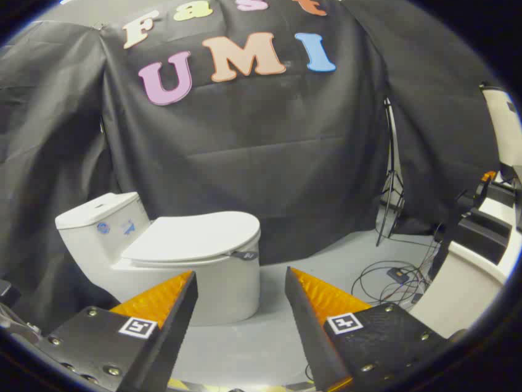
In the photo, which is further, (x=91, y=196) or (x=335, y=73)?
(x=335, y=73)

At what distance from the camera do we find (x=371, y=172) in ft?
3.343

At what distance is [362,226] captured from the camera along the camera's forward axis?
1207 millimetres

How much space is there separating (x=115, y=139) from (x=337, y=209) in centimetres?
123.9

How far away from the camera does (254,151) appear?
89.8 centimetres

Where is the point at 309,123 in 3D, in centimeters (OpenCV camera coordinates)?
(22.7, -37.7, 85.7)

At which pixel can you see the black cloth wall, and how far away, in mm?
(274,133), 874 mm

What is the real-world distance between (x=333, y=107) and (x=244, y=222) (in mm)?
721

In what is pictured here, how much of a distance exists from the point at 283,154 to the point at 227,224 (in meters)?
0.450

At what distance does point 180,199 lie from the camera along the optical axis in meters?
0.960

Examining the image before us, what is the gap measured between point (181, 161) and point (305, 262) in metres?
0.913

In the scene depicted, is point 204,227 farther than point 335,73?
No

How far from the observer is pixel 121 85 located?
0.737 metres

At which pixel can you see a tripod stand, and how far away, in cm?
(391, 182), 107.1 cm

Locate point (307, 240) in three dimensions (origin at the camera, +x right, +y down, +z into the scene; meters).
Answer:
(0.261, 0.277, 1.082)

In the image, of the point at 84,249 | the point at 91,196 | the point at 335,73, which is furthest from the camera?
the point at 335,73

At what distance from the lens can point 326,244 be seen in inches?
44.88

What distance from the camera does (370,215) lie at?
46.51 inches

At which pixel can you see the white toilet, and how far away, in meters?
(175,262), 0.499 meters

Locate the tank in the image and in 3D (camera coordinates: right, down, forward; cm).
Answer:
(103, 219), at (-50.4, 9.0, 50.4)

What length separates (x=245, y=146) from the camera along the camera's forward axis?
89.1cm
